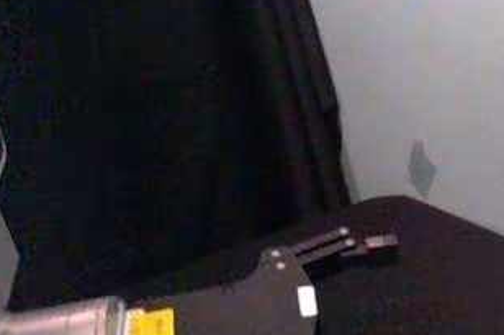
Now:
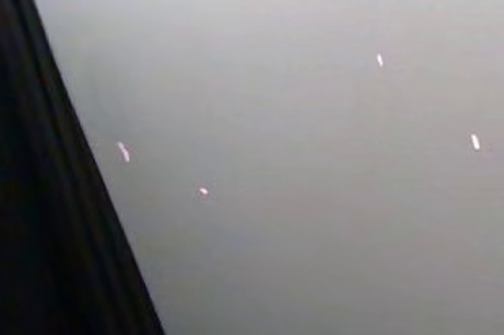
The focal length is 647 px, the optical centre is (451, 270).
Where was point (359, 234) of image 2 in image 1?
out of view
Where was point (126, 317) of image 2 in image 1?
[287, 30]
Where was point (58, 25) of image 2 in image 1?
out of view
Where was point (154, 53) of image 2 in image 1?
out of view
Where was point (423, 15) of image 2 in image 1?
out of view
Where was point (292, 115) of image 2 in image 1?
out of view
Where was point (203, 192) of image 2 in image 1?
out of view
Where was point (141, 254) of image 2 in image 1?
out of view
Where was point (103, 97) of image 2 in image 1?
out of view
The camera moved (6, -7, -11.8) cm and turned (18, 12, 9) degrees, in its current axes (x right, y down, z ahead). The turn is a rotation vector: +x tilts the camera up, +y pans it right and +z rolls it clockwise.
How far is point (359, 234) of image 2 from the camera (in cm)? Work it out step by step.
In image 1: out of view, so can't triangulate
Estimated depth ≈ 62.5 cm
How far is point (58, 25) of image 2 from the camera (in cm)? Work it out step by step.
In image 1: out of view, so can't triangulate
Estimated depth ≈ 91.9 cm
